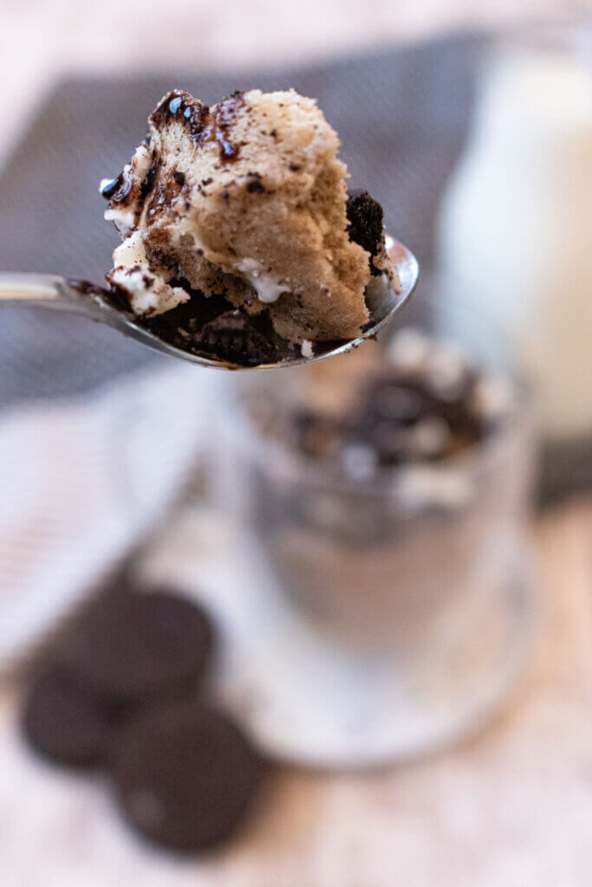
How far back from the lens is the crushed oreo cookie piece at pixel 366,223? (in cm) roughly 21.3 centimetres
Tell me the distance from the viewpoint to pixel 325,208. (in cm) roughly 20.9 centimetres
How far away from the viewer does the chunk of mug cake at pixel 245,217 sit? (in cm) roughly 20.4 centimetres
